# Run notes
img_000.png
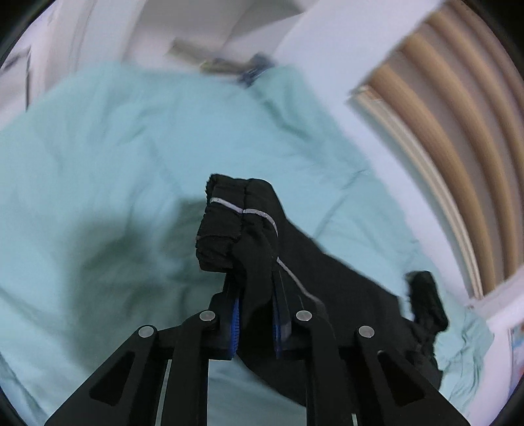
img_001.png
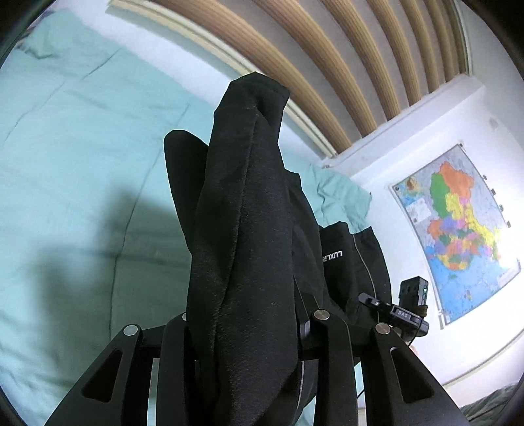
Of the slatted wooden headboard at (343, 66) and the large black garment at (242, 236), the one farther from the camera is the slatted wooden headboard.
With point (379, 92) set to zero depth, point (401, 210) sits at 20.6 cm.
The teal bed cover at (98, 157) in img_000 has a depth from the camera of 16.2 cm.
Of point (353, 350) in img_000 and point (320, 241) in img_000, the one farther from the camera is point (320, 241) in img_000.
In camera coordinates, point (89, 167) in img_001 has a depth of 26.6 cm.
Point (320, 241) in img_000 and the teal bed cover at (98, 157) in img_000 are 33.6 cm apart.
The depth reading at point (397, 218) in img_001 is 90.7 cm.
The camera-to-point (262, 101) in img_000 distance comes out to 48.3 cm.
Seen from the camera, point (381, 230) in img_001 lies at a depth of 96.4 cm.
